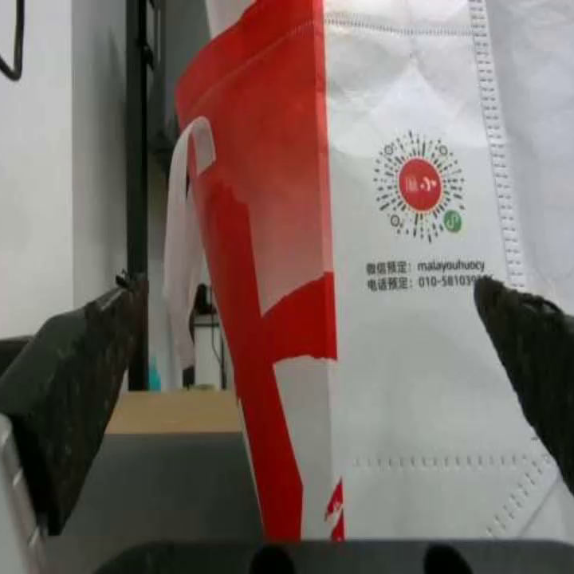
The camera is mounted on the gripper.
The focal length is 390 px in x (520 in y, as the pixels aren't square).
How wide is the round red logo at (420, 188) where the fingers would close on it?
2.2 cm
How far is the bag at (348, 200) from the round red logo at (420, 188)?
3.8 cm
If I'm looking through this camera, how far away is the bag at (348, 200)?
20.1 cm
